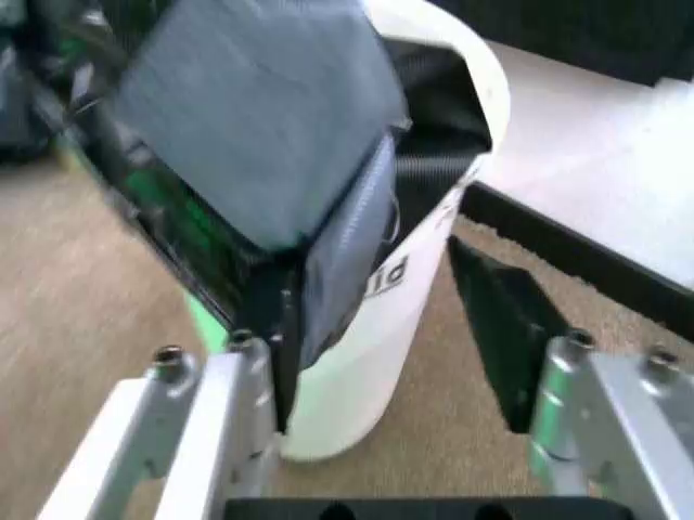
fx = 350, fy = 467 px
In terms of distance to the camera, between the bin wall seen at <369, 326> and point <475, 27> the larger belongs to point <475, 27>.
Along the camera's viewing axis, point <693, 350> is 46cm out.
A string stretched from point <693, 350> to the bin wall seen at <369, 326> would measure 50cm.
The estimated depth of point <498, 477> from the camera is 36cm.
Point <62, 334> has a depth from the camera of 42cm.
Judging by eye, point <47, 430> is 36cm from the camera.
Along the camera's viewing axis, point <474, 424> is 39cm out.
